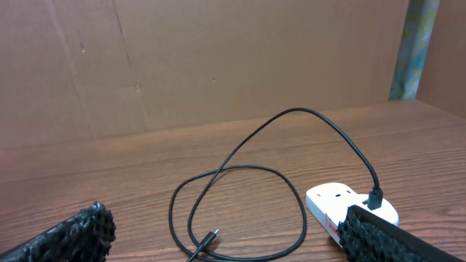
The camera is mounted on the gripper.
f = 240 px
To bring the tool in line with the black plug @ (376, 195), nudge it right.
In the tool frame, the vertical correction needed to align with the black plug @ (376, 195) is 8.7 centimetres down.
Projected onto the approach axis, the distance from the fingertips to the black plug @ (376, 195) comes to 11.6 centimetres.
